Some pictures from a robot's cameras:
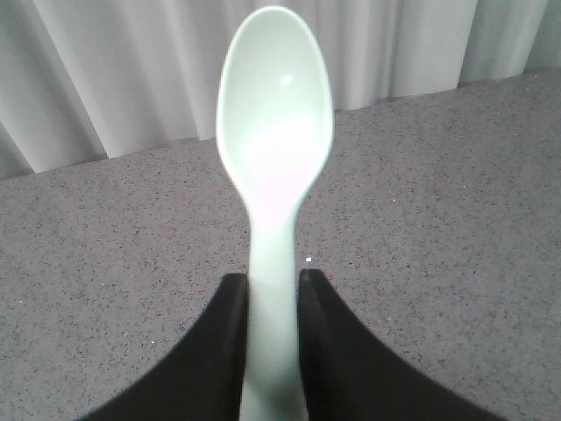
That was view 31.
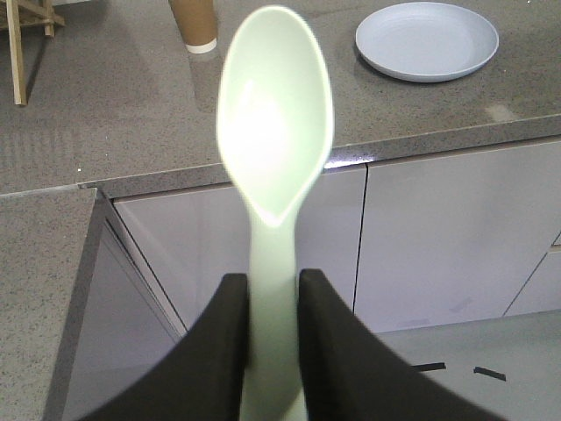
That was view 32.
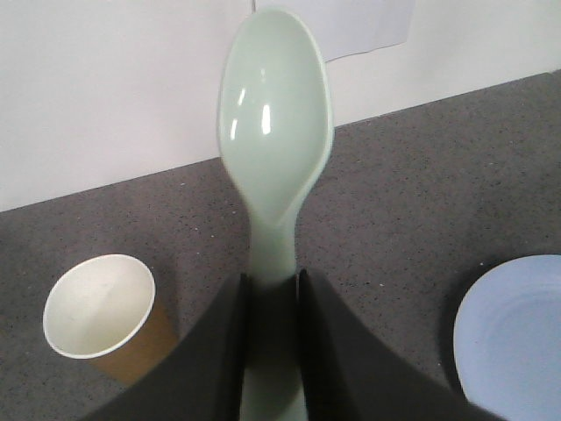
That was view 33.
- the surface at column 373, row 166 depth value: 58.1 centimeters.
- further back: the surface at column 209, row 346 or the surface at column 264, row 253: The surface at column 264, row 253.
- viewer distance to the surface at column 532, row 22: 62.1 centimeters.
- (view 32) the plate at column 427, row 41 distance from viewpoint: 73.5 centimeters.
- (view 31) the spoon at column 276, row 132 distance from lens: 15.6 centimeters.
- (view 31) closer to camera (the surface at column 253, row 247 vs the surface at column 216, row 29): The surface at column 253, row 247.
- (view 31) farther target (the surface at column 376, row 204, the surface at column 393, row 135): The surface at column 393, row 135.
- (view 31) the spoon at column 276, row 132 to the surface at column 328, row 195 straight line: 41.2 centimeters.
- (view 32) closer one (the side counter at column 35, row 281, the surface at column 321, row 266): The side counter at column 35, row 281.
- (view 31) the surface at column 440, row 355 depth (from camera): 40.8 centimeters.
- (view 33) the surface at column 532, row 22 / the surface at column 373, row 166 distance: 31.8 centimeters.
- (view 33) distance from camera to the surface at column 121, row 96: 51.4 centimeters.
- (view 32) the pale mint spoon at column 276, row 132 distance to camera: 15.1 centimeters.
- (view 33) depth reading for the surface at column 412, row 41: 59.0 centimeters.
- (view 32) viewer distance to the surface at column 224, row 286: 10.5 centimeters.
